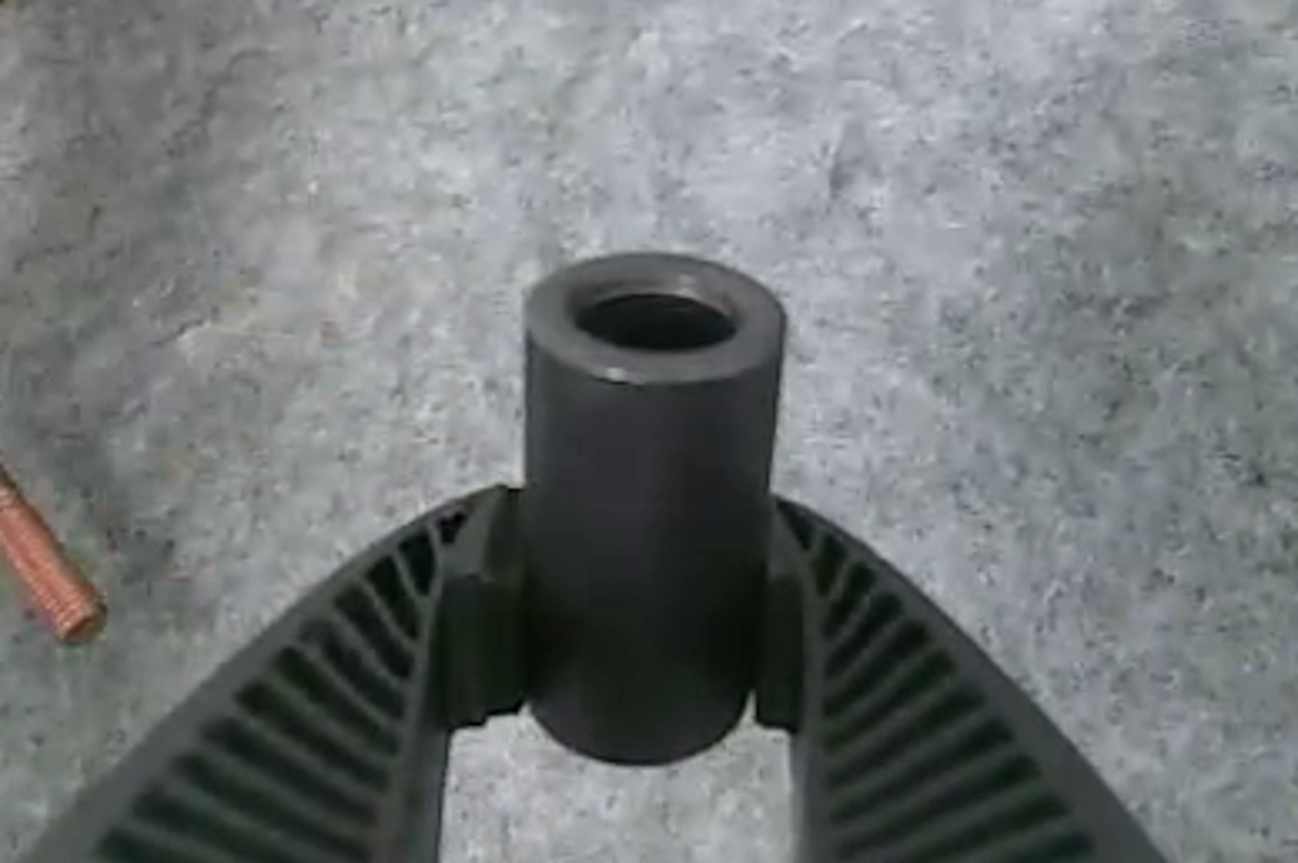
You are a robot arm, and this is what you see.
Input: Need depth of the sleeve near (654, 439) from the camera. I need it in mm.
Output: 111
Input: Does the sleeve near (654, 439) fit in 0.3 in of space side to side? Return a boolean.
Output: false
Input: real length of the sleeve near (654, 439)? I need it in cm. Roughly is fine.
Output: 4
